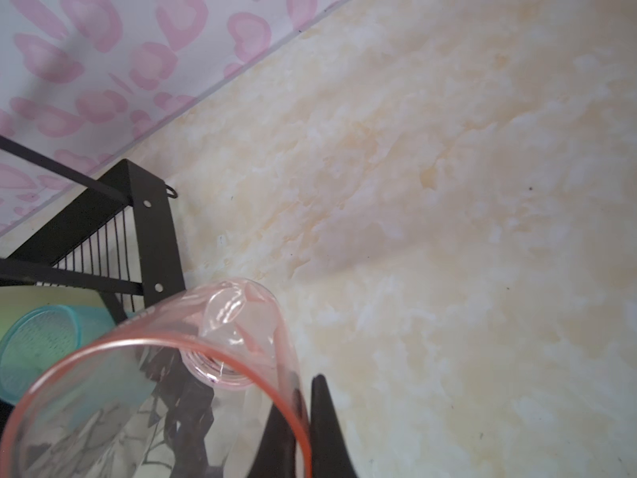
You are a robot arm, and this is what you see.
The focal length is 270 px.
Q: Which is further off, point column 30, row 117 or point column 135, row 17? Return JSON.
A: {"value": "point column 30, row 117"}
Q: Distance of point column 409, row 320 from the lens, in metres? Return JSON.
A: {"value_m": 0.215}
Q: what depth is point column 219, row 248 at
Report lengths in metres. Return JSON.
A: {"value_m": 0.298}
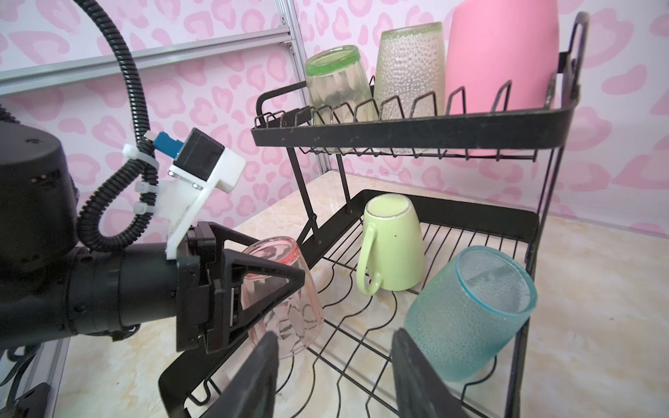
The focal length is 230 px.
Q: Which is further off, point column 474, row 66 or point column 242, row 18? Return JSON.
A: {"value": "point column 242, row 18"}
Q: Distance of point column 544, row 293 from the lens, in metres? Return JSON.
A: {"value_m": 0.293}
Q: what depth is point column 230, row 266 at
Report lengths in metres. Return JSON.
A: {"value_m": 0.164}
